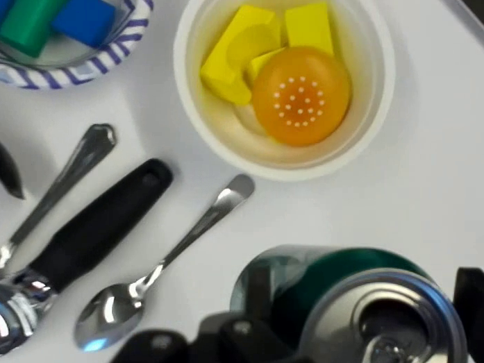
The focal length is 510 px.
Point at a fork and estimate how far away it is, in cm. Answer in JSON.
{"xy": [96, 144], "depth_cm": 37.8}
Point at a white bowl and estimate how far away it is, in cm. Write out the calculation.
Pixel: (278, 162)
Edge pixels: (177, 84), (394, 84)
Apparent span = 394 - 177 = 217 px
Real span ≈ 14.7 cm
Distance from the camera = focal length * real span / apparent span = 510 * 14.7 / 217 = 34.5 cm
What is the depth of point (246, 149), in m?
0.37
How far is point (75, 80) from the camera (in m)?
0.34
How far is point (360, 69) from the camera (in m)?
0.37
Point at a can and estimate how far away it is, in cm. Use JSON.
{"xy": [349, 302], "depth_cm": 15.2}
